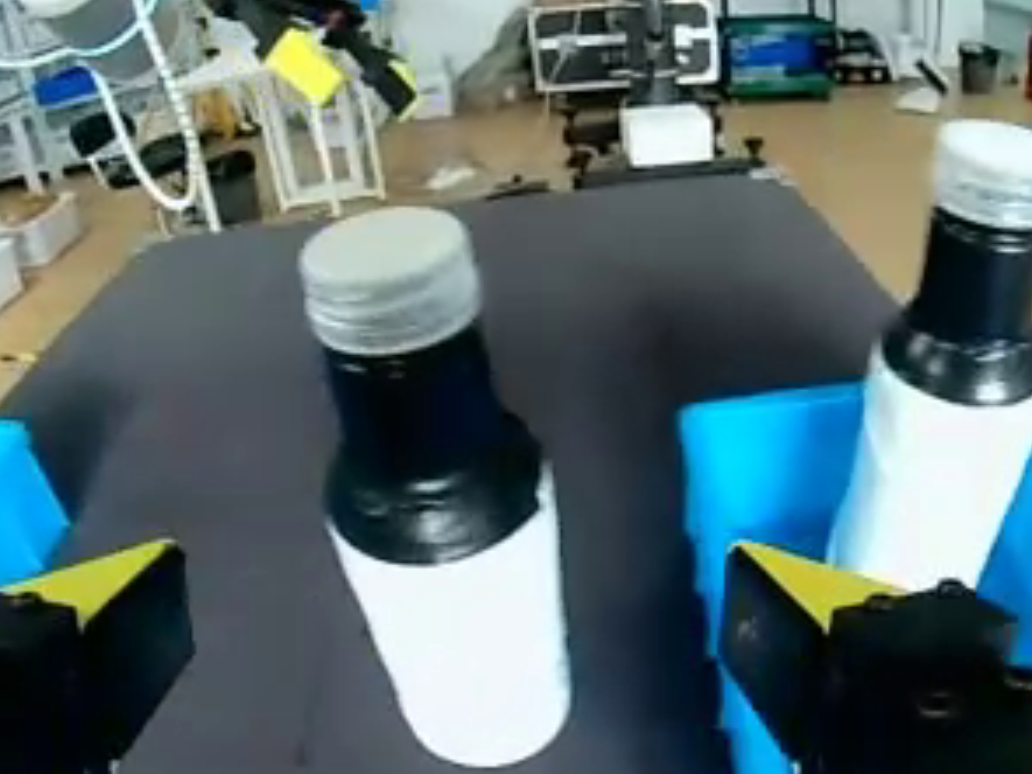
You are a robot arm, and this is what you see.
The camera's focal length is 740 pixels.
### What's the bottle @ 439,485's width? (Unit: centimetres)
6 cm

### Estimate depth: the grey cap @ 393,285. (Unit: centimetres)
16 cm

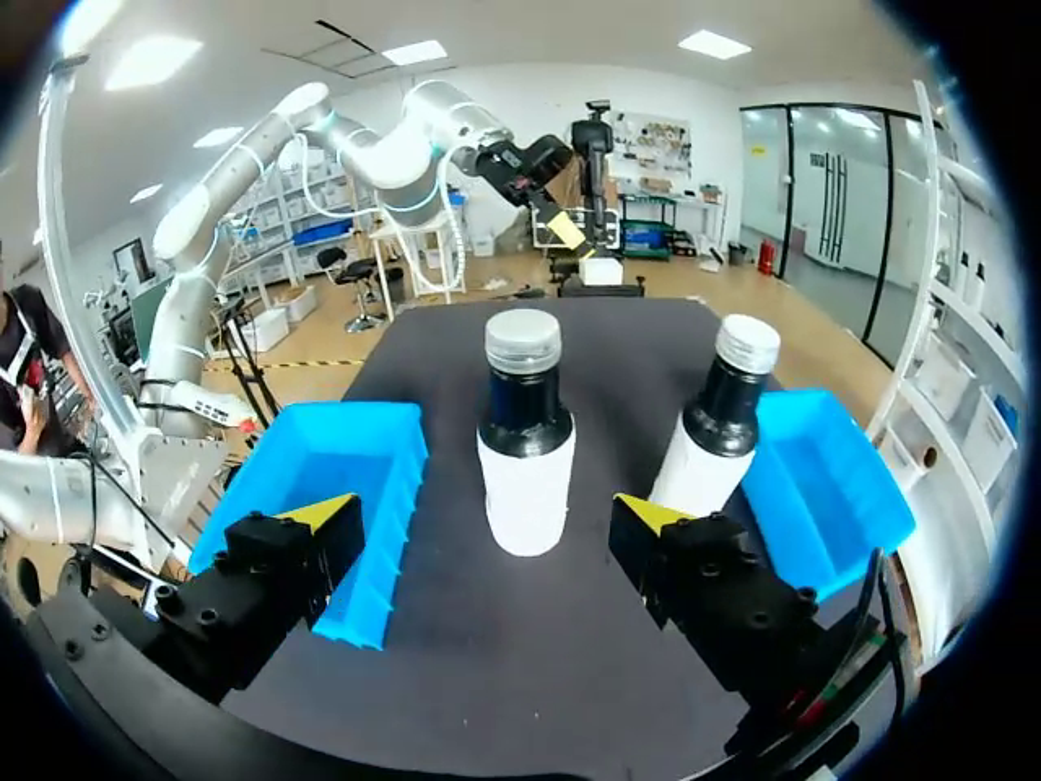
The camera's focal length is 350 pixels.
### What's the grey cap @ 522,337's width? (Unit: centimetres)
4 cm

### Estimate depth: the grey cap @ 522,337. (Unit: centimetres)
17 cm

